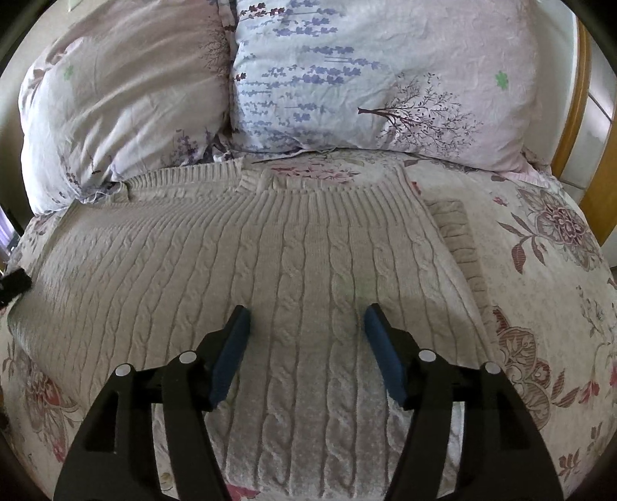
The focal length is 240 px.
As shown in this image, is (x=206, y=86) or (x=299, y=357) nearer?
(x=299, y=357)

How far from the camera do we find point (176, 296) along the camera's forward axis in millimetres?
121

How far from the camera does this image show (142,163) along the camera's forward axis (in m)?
0.216

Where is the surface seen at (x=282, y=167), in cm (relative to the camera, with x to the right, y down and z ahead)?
(-2.7, -8.9, 24.4)

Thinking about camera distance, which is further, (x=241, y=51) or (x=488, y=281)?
(x=241, y=51)

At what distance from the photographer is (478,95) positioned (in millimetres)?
161

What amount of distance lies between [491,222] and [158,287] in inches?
11.12

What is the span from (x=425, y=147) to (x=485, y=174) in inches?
3.98

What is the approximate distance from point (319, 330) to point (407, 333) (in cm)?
4.2

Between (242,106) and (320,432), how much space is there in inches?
11.30

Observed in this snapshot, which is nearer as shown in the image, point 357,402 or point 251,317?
point 357,402

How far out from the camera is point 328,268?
0.436ft

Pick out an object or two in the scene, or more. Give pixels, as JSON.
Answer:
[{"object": "bed", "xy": [559, 270]}, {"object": "cream cable-knit sweater", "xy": [309, 251]}]

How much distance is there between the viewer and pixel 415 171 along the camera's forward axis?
9.27 inches

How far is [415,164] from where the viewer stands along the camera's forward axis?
0.805 ft

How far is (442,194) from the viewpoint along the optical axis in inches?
8.26

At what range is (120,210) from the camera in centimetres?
19.8

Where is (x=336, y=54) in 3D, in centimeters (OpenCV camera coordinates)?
(2.6, -18.6, 16.7)
